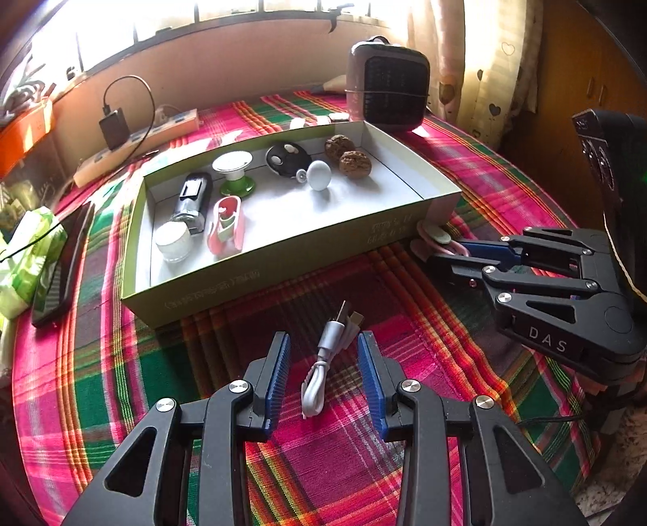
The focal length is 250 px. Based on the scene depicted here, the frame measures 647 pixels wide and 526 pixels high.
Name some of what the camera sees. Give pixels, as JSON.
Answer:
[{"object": "coiled white cable", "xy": [328, 356]}]

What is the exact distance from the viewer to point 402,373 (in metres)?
0.085

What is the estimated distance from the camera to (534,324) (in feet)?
0.248

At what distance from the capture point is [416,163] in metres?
0.198

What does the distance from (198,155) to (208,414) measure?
21.6 cm

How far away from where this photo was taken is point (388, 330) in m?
0.138

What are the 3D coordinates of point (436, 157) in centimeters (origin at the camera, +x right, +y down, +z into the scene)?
(14.5, -15.1, 27.1)

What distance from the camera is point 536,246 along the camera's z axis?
0.379 feet

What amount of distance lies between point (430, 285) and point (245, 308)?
11.9cm

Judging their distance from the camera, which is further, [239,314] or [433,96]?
[433,96]

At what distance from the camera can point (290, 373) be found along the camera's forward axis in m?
0.123

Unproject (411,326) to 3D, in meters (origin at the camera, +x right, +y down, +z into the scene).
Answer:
(0.052, 0.031, 0.140)

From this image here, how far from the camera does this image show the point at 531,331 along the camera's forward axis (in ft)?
0.256

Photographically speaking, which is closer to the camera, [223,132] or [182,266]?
[182,266]

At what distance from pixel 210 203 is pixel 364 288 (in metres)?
0.150

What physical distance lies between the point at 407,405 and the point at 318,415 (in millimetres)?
56

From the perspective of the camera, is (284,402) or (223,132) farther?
(223,132)

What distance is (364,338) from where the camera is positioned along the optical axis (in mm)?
109
